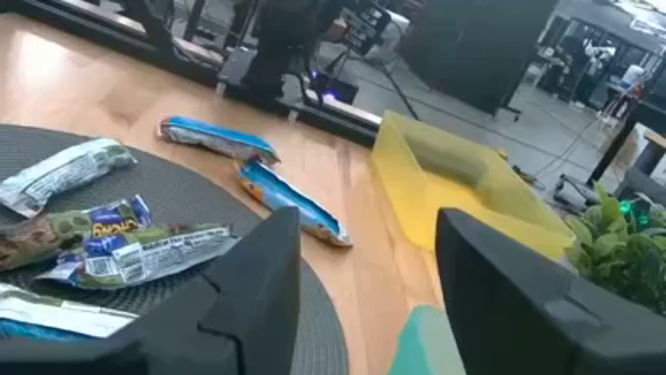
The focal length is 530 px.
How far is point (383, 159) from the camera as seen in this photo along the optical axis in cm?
68.3

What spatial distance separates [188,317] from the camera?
6.3 centimetres

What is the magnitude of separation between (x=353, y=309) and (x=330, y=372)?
77 mm

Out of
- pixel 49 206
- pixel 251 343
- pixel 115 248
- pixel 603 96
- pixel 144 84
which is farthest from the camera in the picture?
pixel 603 96

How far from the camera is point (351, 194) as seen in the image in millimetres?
602

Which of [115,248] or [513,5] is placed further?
[513,5]

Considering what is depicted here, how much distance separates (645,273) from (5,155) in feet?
1.640

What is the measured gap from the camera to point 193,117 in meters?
0.610

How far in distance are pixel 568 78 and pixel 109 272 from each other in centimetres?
530.5

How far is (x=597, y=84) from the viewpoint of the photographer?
4861 mm

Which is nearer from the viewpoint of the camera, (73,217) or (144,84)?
(73,217)

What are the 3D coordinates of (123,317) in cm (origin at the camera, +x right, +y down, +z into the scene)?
(-11.0, 6.8, 27.8)

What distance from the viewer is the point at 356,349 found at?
1.233ft

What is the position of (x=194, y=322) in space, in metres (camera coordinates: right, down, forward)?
(-0.016, 0.015, 0.061)

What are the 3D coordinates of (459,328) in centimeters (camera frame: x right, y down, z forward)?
(2.2, 2.5, 9.5)

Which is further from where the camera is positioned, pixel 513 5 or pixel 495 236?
pixel 513 5

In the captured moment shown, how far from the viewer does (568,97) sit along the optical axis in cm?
498.3

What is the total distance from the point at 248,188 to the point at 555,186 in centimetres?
410.3

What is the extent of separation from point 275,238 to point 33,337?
22.2 cm

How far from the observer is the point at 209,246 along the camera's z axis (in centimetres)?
36.7

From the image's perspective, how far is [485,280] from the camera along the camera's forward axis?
0.271 ft

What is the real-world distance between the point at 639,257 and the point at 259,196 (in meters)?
0.325

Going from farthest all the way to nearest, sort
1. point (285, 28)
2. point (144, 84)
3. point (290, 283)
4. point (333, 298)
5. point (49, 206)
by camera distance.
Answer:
point (285, 28)
point (144, 84)
point (333, 298)
point (49, 206)
point (290, 283)
